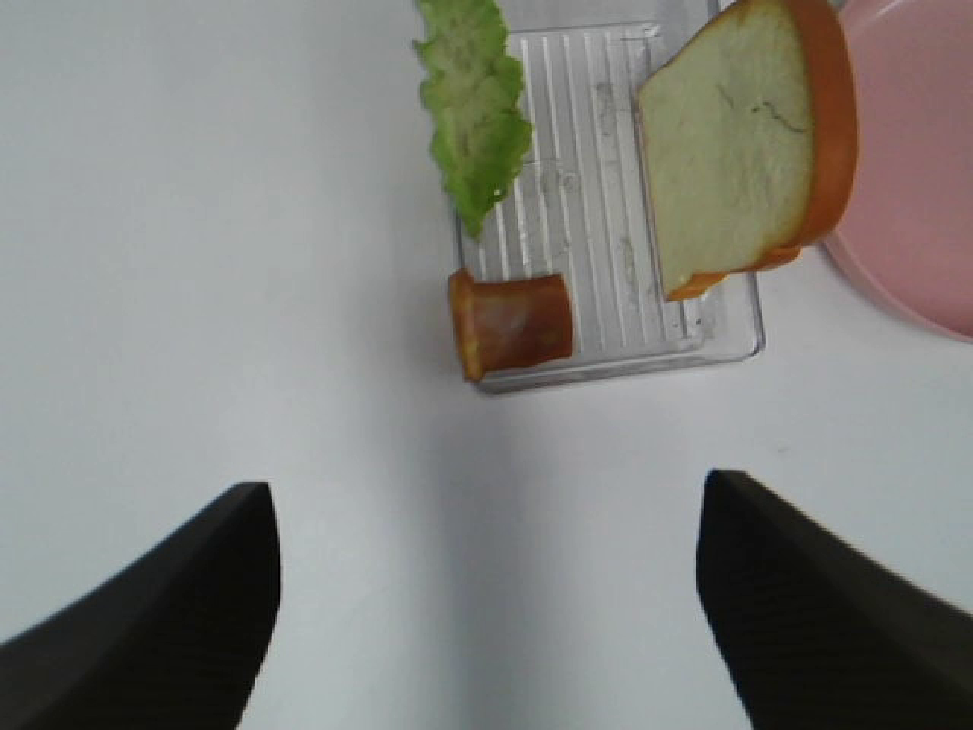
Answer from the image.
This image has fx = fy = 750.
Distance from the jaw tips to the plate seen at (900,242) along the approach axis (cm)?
28.2 centimeters

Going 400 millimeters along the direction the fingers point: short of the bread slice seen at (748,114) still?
no

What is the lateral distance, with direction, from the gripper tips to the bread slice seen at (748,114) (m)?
right: 0.105 meters

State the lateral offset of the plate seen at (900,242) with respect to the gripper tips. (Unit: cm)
right: 22.2 centimeters

